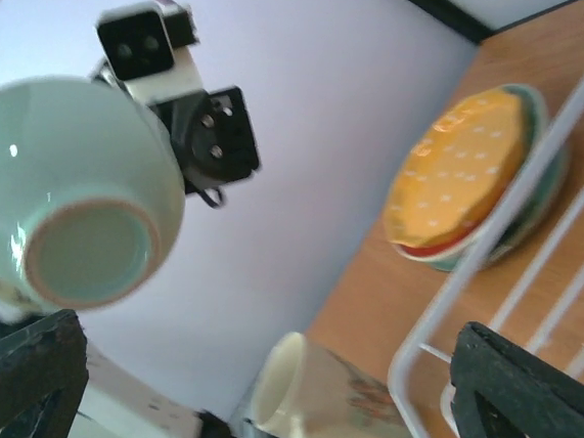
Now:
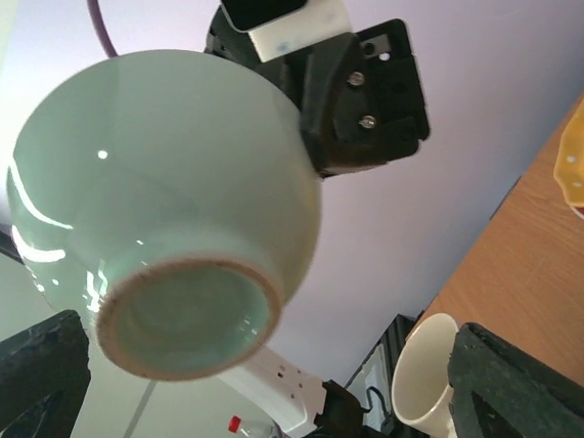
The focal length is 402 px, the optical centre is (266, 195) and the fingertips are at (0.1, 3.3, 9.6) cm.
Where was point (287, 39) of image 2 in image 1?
[158, 92]
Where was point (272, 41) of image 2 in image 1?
[146, 92]
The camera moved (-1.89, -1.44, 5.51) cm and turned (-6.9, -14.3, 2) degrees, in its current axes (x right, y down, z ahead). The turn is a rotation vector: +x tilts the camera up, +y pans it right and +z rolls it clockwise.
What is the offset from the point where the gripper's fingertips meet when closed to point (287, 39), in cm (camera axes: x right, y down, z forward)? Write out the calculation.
In image 1: (158, 92)
Lens distortion: small
Without the rotation = (158, 92) rotated by (6.9, 14.3, -2) degrees = (255, 45)
Disparity in x = 255 - 287 = -32 px
Pixels from centre = 255 - 266 = -11 px
Depth = (focal length * move right - pixels from centre * move ahead) / disparity = (402 * (-1.89) - (-11) * 5.51) / (-32) = (-759.78 - (-60.61)) / (-32) = -699.17 / (-32) = 21.8 cm
Right of the camera = (x - centre x) * depth / focal length = (287 - 266) * 21.8 / 402 = 1.1 cm
Down from the camera = (y - centre y) * depth / focal length = (39 - 195) * 21.8 / 402 = -8.5 cm
From the fingertips = (right, down, depth) - fingertips = (1.1, -8.5, 21.8) - (0.1, 3.3, 9.6) = (1.0, -11.8, 12.2) cm
Between the fingers? no
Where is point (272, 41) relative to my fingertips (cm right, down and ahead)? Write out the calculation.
In image 1: (146, 92)
Lens distortion: small
Without the rotation = (146, 92) rotated by (6.9, 14.3, -2) degrees = (243, 47)
Disparity in x = 243 - 272 = -29 px
Pixels from centre = 243 - 266 = -23 px
Depth = (focal length * move right - pixels from centre * move ahead) / disparity = (402 * (-1.89) - (-23) * 5.51) / (-29) = (-759.78 - (-126.73)) / (-29) = -633.05 / (-29) = 21.8 cm
Right of the camera = (x - centre x) * depth / focal length = (272 - 266) * 21.8 / 402 = 0.3 cm
Down from the camera = (y - centre y) * depth / focal length = (41 - 195) * 21.8 / 402 = -8.4 cm
From the fingertips = (right, down, depth) - fingertips = (0.3, -8.4, 21.8) - (0.1, 3.3, 9.6) = (0.2, -11.7, 12.2) cm
Between the fingers? no
